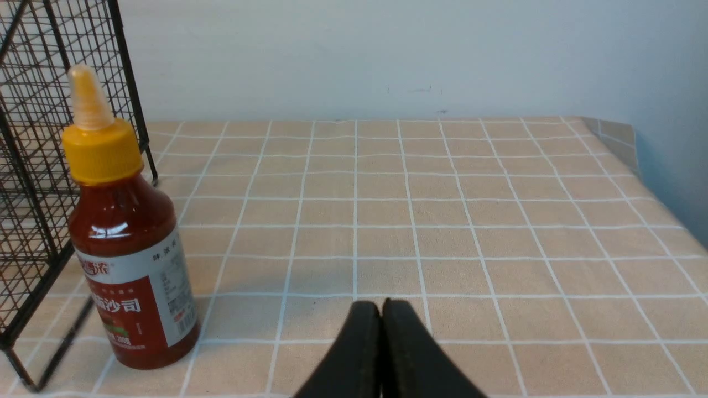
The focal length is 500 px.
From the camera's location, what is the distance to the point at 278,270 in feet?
1.24

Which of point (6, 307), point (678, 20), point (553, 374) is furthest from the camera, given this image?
point (678, 20)

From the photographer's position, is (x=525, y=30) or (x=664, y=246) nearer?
(x=664, y=246)

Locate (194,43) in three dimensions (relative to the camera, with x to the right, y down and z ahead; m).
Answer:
(-0.177, -0.177, 0.558)

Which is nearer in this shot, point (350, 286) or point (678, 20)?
point (350, 286)

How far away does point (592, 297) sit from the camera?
0.36 meters

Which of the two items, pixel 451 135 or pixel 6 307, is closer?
pixel 6 307

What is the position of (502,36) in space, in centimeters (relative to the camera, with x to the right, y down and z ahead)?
(16.5, -18.7, 56.0)

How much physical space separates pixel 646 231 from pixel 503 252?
5.27 inches

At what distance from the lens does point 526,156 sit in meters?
0.53

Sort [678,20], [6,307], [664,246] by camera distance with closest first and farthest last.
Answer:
[6,307]
[664,246]
[678,20]

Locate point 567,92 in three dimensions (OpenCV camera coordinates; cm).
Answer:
(25.4, -13.3, 60.0)

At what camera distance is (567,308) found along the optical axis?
1.143 ft

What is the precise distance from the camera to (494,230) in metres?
0.42

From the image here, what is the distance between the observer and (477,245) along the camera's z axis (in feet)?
1.34

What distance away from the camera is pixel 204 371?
0.976 feet

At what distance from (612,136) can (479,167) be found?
0.21m

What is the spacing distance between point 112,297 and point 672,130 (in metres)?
0.66

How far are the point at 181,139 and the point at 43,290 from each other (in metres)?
0.27

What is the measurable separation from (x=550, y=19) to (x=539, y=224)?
25.6cm

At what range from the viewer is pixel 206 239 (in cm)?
40.6

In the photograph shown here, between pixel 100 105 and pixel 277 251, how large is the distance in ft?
0.62

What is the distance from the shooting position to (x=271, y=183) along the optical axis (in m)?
0.47
